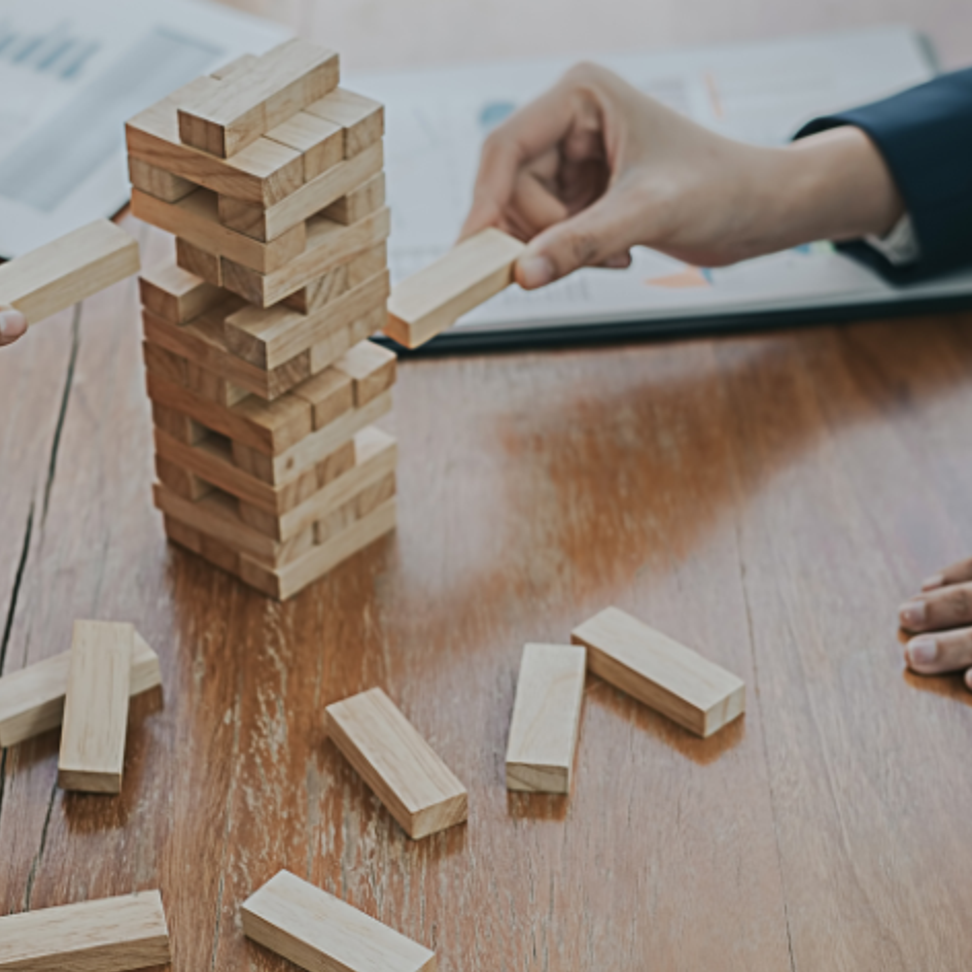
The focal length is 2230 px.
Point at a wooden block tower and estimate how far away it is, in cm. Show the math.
Location: (266, 316)
Edges: (258, 56), (279, 596)
Size in the image = √((279 - 258)² + (596 - 56)²) = 540 px
Real size ≈ 19.3 cm
Distance from the camera = focal length × real size / size in the image = 2230 × 19.3 / 540 = 79.7 cm
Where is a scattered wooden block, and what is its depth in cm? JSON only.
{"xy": [66, 944], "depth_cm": 72.1}
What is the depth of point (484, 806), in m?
0.770
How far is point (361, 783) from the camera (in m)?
0.778
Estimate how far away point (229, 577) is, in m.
0.859
